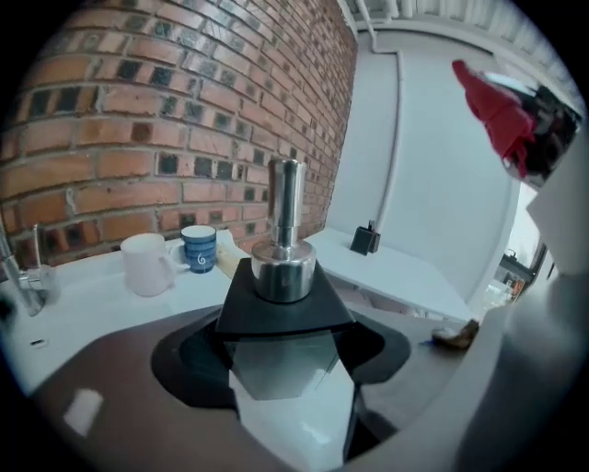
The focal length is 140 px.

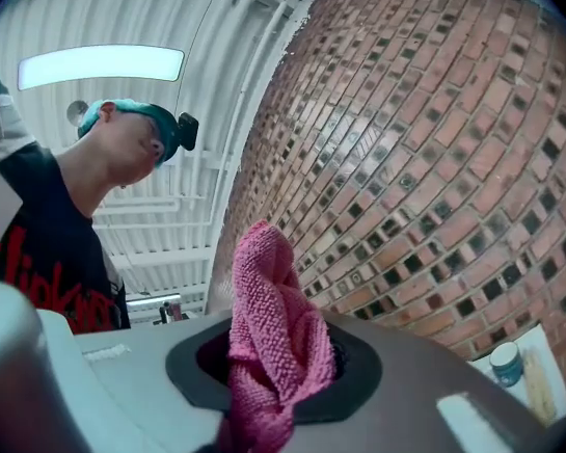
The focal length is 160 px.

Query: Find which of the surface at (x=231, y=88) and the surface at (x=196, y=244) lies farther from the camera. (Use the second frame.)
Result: surface at (x=196, y=244)
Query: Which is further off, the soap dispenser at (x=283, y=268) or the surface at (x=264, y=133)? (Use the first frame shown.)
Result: surface at (x=264, y=133)
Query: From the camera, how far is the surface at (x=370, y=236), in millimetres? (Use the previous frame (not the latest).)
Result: 634
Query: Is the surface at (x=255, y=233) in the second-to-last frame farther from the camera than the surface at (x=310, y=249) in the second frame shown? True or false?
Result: false
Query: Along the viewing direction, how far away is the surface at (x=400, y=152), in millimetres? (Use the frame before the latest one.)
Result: 749
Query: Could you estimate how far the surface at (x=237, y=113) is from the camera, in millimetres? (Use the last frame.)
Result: 1036
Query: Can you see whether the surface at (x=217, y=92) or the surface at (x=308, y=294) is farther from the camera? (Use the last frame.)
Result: surface at (x=217, y=92)
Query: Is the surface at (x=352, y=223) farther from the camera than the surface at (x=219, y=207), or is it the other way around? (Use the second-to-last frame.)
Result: surface at (x=352, y=223)
